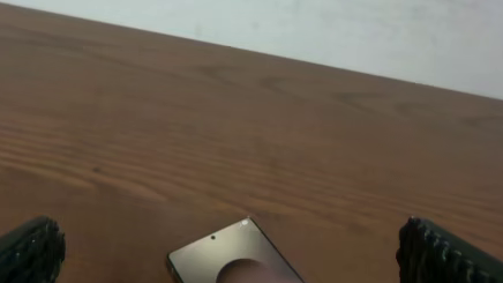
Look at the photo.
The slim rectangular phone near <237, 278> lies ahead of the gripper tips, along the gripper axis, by 4 inches.
